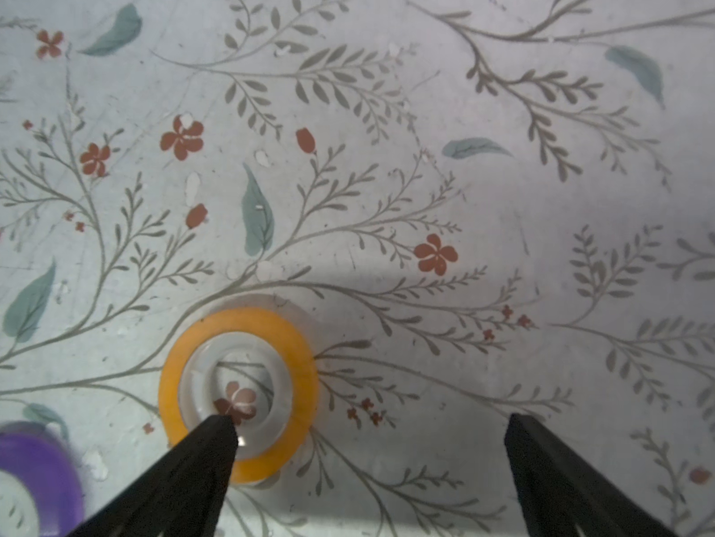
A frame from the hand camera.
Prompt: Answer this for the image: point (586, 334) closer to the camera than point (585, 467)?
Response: No.

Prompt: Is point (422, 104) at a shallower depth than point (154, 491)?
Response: No.

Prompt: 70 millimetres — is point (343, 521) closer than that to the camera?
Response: No.

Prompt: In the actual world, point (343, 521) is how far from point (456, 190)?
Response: 118 millimetres.

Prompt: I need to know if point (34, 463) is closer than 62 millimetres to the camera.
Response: No.

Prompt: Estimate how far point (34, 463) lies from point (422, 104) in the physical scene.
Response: 191 millimetres.

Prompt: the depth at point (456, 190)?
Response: 109 millimetres.

